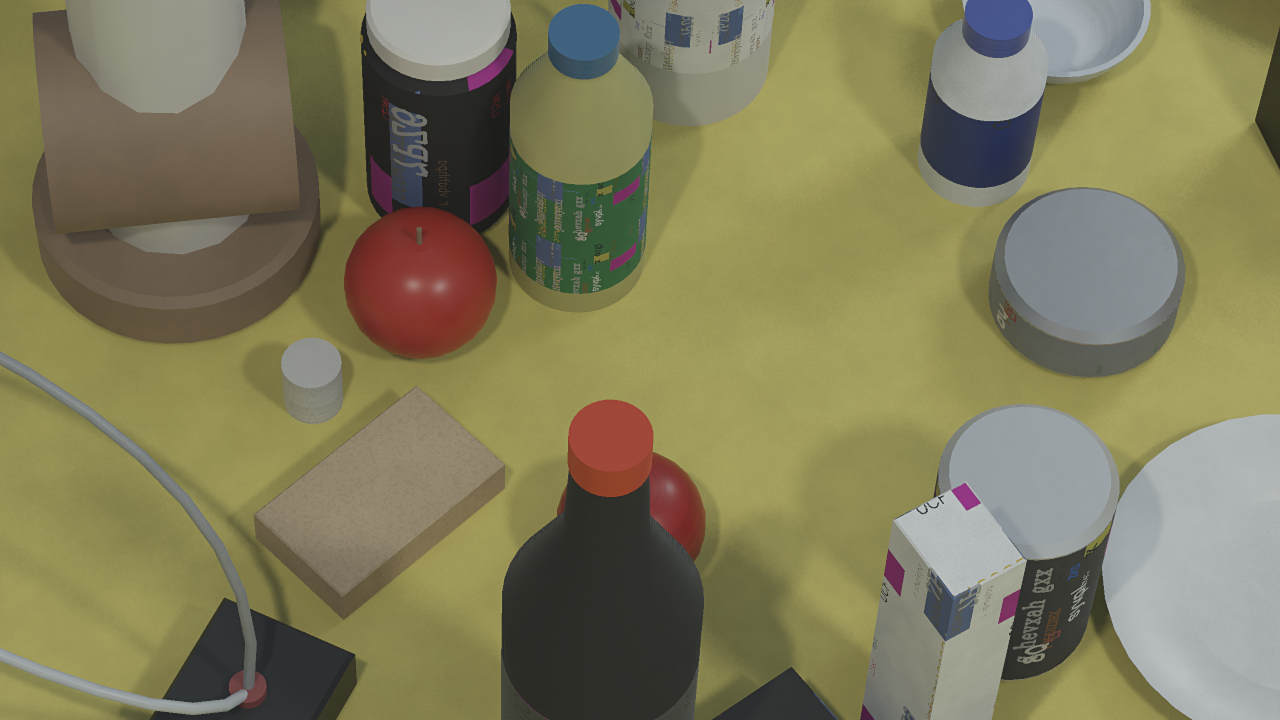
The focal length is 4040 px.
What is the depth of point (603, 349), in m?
1.800
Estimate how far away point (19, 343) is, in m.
1.792
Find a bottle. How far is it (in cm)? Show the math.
Pixel: (579, 166)
Edges: (509, 156), (650, 160)
Size in pixels = √((650 − 509)² + (160 − 156)²) = 141 px
Real size ≈ 6.1 cm
Depth = focal length × real size / size in pixels = 4040 × 6.1 / 141 = 174.8 cm
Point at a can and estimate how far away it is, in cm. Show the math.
Pixel: (1086, 282)
Edges: (993, 259), (1178, 305)
Size in pixels = √((1178 − 993)² + (305 − 259)²) = 191 px
Real size ≈ 8.4 cm
Depth = focal length × real size / size in pixels = 4040 × 8.4 / 191 = 177.7 cm
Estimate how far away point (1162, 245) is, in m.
1.798
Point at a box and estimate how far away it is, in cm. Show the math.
Pixel: (379, 502)
Edges: (293, 571), (466, 430)
Size in pixels = √((466 − 293)² + (571 − 430)²) = 223 px
Real size ≈ 9.8 cm
Depth = focal length × real size / size in pixels = 4040 × 9.8 / 223 = 177.5 cm
